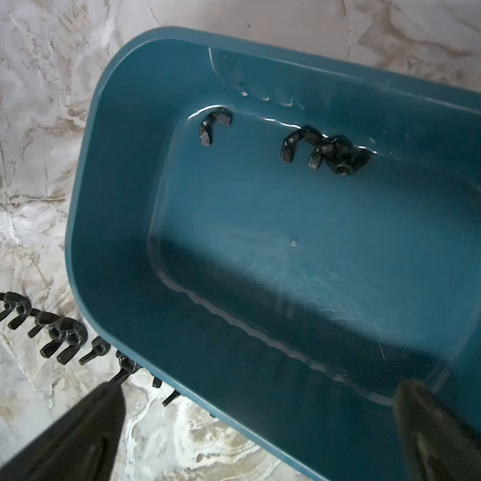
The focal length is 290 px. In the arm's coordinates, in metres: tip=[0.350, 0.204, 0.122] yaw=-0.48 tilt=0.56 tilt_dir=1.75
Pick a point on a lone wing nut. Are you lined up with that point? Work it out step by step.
Lone wing nut: at (206, 136)
Spot straight below the gripper: (317, 309)
Offset right in the image ≈ -0.077 m
Offset up in the image ≈ 0.110 m
Image right, in the arm's axes = (cos(yaw), sin(yaw)) = (cos(-0.48), sin(-0.48)) = (0.887, -0.462)
Image up, in the arm's axes = (-sin(yaw), cos(yaw)) = (0.462, 0.887)
Move = offset right × image right + offset up × image up = -0.077 × (0.887, -0.462) + 0.110 × (0.462, 0.887) = (-0.017, 0.133) m
Goal = tip + move = (0.350, 0.204) + (-0.017, 0.133) = (0.333, 0.337) m
Length of the move = √((-0.017)² + 0.133²) = 0.134 m
Lined up (within 0.02 m)? 0.134 ≥ 0.02, so no
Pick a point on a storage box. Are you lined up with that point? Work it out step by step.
Storage box: at (123, 199)
Spot straight below the gripper: (317, 309)
Offset right in the image ≈ -0.129 m
Offset up in the image ≈ 0.068 m
Image right, in the arm's axes = (cos(yaw), sin(yaw)) = (cos(-0.48), sin(-0.48)) = (0.887, -0.462)
Image up, in the arm's axes = (-sin(yaw), cos(yaw)) = (0.462, 0.887)
Move = offset right × image right + offset up × image up = -0.129 × (0.887, -0.462) + 0.068 × (0.462, 0.887) = (-0.083, 0.120) m
Goal = tip + move = (0.350, 0.204) + (-0.083, 0.120) = (0.267, 0.324) m
Length of the move = √((-0.083)² + 0.120²) = 0.146 m
Lined up (within 0.02 m)? 0.146 ≥ 0.02, so no
